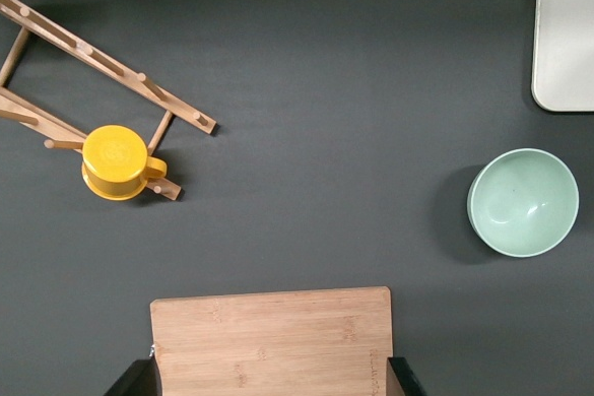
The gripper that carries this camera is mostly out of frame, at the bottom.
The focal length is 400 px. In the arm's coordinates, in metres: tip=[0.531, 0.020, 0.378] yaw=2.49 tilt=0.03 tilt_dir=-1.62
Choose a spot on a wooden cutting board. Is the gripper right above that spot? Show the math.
Wooden cutting board: pixel (270, 375)
Where the gripper would land: (295, 263)
Gap right in the image: about -0.037 m
Gap up in the image: about -0.156 m
Image right, in the arm's axes = (cos(yaw), sin(yaw)) = (cos(2.49), sin(2.49)) = (-0.795, 0.606)
Image up, in the arm's axes = (-sin(yaw), cos(yaw)) = (-0.606, -0.795)
Move = gap right * image right + gap up * image up = -0.037 * (-0.795, 0.606) + (-0.156) * (-0.606, -0.795) = (0.124, 0.102) m
New position = tip + move = (0.531, 0.020) + (0.124, 0.102) = (0.655, 0.122) m
Distance to move = sqrt(0.124^2 + 0.102^2) = 0.161 m
Lined up (within 0.02 m)? 0.161 >= 0.02, so no
